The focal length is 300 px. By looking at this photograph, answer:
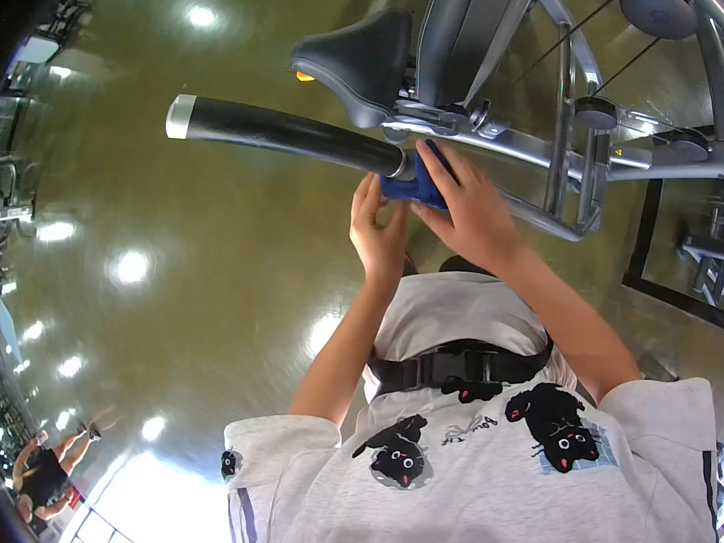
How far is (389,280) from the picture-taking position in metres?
0.339

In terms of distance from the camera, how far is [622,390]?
19.4 cm

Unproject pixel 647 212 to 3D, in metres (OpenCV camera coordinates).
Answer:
(1.362, -0.320, 0.933)

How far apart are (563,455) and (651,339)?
1.936 meters

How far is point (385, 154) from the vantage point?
294mm

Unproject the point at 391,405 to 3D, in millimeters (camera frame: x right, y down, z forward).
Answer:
(28, 143, 298)

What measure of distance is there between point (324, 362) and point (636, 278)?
5.175 feet

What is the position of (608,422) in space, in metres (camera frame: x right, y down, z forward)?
(0.198, 0.125, 0.159)

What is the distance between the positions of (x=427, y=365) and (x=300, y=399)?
0.150 meters

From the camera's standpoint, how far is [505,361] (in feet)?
0.931

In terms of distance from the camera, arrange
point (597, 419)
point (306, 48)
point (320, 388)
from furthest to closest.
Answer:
1. point (306, 48)
2. point (320, 388)
3. point (597, 419)

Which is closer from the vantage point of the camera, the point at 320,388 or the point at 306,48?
the point at 320,388

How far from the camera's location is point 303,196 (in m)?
1.148

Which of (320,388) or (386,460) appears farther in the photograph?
(320,388)

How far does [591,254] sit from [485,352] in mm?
1247

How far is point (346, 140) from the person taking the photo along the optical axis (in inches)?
10.69

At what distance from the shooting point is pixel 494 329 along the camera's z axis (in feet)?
0.972

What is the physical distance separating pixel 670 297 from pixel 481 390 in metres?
1.715

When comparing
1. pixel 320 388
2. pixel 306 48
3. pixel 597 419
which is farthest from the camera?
pixel 306 48

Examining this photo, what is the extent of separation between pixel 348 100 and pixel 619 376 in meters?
0.712

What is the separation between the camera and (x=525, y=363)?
280 millimetres

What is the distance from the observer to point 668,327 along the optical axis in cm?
103.8
